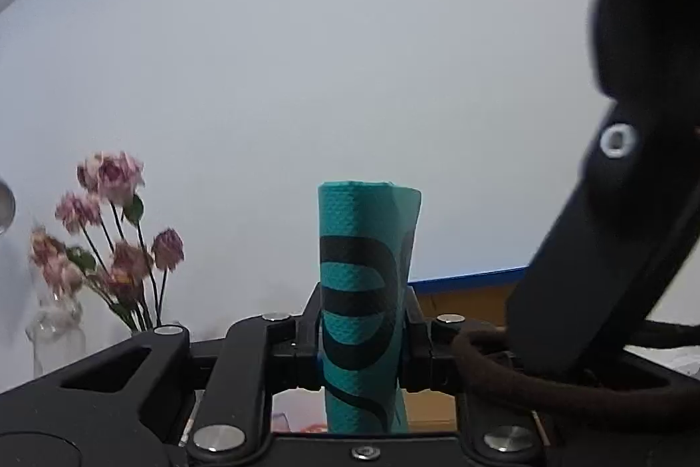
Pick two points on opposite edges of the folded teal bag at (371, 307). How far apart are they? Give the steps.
Actual size ≈ 1.8 cm
Edges: (320, 307), (405, 308)
Size in the image = sqrt((405 - 320)^2 + (308 - 307)^2) = 85 px
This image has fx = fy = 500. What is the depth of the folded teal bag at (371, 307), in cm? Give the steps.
Distance from the camera = focal length * actual size / size in the image = 500 * 1.8 / 85 = 10.6 cm
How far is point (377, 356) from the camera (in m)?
0.098
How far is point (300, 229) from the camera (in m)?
0.942
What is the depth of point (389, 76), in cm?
94.9
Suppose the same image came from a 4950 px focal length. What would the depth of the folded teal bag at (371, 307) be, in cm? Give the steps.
Distance from the camera = focal length * actual size / size in the image = 4950 * 1.8 / 85 = 104.8 cm
